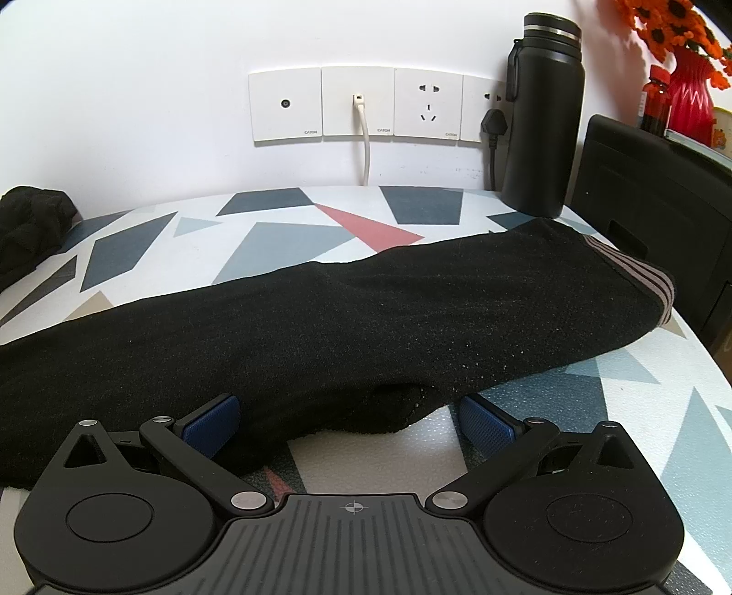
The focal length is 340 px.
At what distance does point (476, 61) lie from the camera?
0.315 meters

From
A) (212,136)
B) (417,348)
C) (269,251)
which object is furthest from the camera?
(212,136)

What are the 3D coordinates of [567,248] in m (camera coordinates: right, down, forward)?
(0.160, -0.051, 0.210)

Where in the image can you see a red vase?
(690,95)

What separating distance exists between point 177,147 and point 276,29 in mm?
197

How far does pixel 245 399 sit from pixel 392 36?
411mm

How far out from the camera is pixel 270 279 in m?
0.198

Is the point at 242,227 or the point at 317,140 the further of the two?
the point at 317,140

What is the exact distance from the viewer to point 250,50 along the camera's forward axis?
0.302 metres

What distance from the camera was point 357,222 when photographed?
0.321 metres

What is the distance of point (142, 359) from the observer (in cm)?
15.1

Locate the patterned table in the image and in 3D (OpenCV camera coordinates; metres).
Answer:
(284,242), at (-0.057, -0.066, 0.292)

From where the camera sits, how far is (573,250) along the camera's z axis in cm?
20.8

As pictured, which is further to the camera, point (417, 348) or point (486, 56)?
point (486, 56)

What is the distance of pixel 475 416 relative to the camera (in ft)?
0.384

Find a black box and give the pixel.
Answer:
(649,219)

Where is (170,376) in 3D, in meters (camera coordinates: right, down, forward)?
(-0.082, 0.027, 0.141)

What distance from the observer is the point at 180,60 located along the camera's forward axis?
0.295 m

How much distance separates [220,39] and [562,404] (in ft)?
1.585

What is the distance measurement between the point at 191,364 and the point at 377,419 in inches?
3.46

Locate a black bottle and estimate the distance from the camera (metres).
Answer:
[541,137], 0.295 metres
